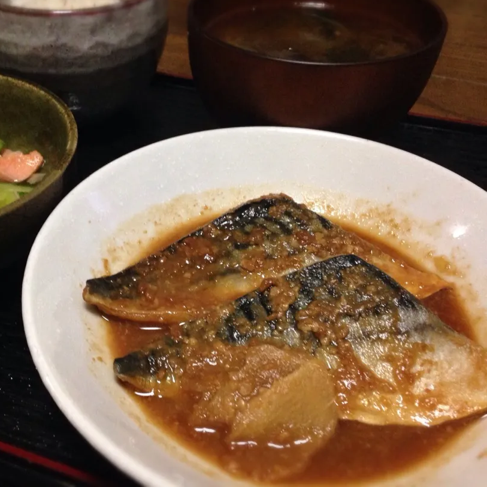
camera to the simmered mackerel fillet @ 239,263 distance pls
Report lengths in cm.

31.7

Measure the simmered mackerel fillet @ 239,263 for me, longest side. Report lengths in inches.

5.3

